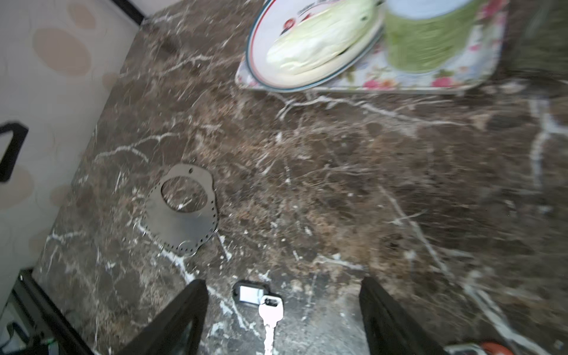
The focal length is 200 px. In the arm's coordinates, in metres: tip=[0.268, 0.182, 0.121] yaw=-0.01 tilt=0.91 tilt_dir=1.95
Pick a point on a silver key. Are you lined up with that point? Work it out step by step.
Silver key: at (271, 308)
Spot straight below the gripper: (335, 273)
Error right in the picture ≈ -0.068 m
Error up in the picture ≈ -0.033 m
Picture right, in the arm's axes = (cos(yaw), sin(yaw)) = (cos(-0.01), sin(-0.01)) = (1.000, -0.010)
Picture up, in the arm's axes = (-sin(yaw), cos(yaw)) = (0.010, 1.000)
Move = error right · picture right + error up · picture up = -0.068 · (1.000, -0.010) + (-0.033) · (0.010, 1.000) = (-0.068, -0.032) m
Goal = tip + move = (0.268, 0.182) + (-0.068, -0.032) = (0.200, 0.150) m
Distance to move = √((-0.068)² + (-0.032)²) = 0.075 m
Lined up (within 0.02 m)? 0.075 ≥ 0.02, so no
